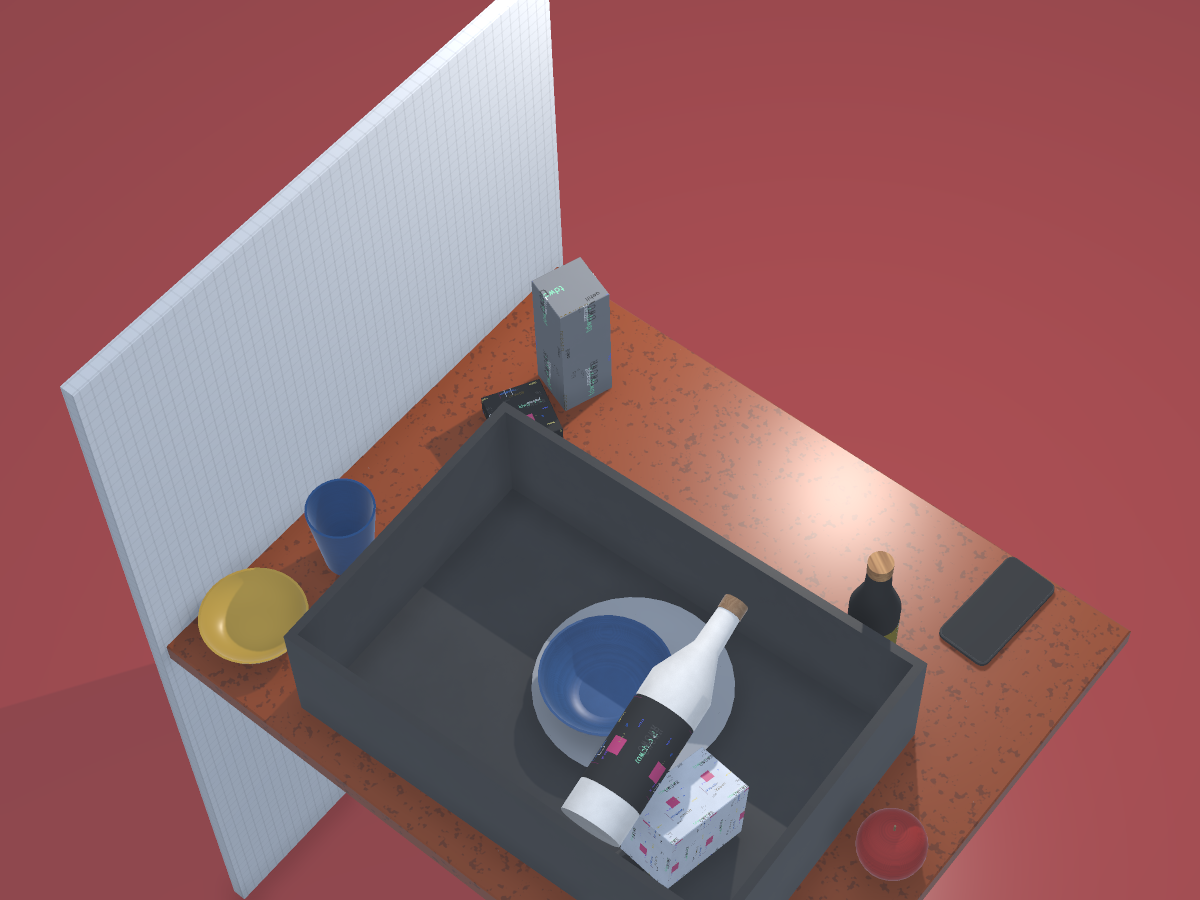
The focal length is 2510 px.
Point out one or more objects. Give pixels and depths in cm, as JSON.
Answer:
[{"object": "bottle", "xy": [651, 732], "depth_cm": 271.6}, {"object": "cup", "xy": [341, 521], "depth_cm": 306.7}]

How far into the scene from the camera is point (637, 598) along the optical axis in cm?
300.8

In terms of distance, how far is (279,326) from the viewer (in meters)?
2.822

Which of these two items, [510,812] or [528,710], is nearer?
[510,812]

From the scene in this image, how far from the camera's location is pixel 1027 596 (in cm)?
301.6

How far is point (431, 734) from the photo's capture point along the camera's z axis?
274.8cm

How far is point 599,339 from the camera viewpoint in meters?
3.109

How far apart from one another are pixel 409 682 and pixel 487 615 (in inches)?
5.03

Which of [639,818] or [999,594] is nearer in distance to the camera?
[639,818]

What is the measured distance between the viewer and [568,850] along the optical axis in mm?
2720

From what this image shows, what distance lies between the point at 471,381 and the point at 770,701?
59.5 centimetres

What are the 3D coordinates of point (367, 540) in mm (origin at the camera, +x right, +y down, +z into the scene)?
(-278, 108, 3004)

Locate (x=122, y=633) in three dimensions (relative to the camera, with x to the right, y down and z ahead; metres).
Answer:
(-0.735, 0.283, 3.861)

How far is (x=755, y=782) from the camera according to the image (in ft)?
9.488

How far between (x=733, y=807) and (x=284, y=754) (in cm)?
88.2

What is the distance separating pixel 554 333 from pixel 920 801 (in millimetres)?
719

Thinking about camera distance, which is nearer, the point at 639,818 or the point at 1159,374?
the point at 639,818

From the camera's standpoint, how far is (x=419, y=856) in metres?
3.643
